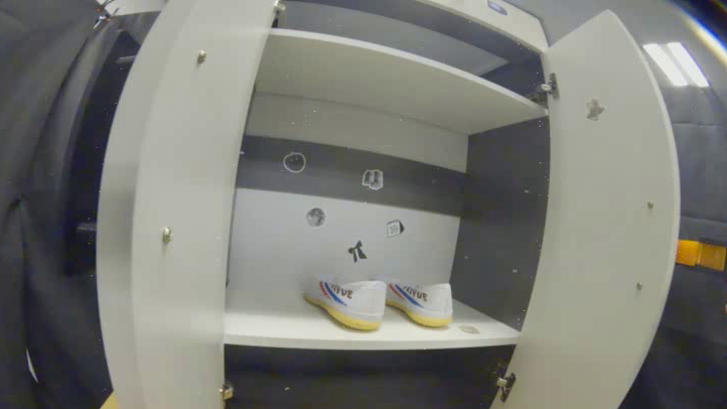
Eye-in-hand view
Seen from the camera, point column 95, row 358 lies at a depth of 57.9 centimeters.
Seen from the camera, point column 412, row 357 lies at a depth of 76.5 centimeters.
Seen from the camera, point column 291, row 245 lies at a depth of 64.5 centimeters.
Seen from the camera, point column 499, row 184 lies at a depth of 64.8 centimeters.
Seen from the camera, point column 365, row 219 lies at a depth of 69.9 centimeters.
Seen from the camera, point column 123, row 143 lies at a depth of 9.5 centimeters.
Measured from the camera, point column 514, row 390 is 44.4 centimeters away.
